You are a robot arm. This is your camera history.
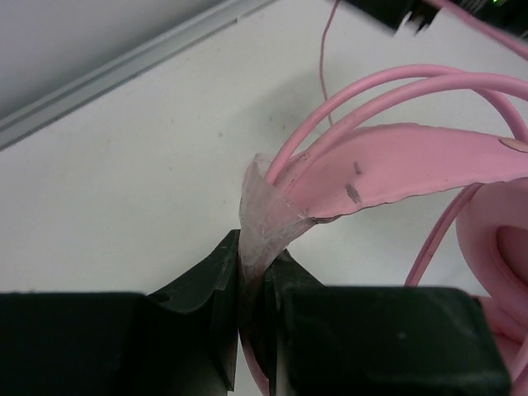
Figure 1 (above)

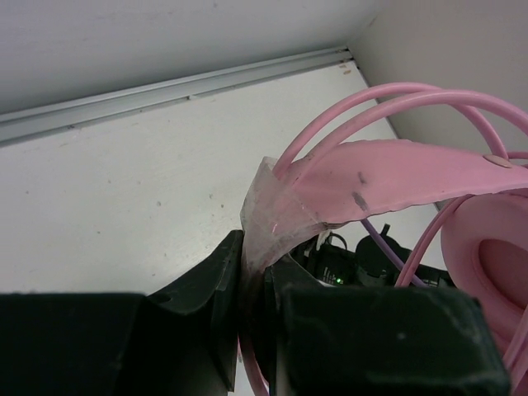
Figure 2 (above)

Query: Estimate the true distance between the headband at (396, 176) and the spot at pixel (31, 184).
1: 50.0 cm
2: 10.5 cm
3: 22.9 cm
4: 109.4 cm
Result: 1
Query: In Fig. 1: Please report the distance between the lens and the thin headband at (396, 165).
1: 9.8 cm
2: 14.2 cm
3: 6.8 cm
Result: 1
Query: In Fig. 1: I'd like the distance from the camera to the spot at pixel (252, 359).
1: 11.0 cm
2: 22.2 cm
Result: 1
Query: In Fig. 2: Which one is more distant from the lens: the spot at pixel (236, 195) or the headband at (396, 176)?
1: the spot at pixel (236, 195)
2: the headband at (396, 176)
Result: 1
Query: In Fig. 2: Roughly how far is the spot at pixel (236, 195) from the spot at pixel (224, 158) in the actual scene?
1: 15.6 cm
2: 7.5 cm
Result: 2
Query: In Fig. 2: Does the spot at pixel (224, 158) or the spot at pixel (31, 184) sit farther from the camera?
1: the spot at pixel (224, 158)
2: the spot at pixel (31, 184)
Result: 1
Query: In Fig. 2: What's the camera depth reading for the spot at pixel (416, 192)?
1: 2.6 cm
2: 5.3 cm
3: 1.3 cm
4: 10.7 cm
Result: 4
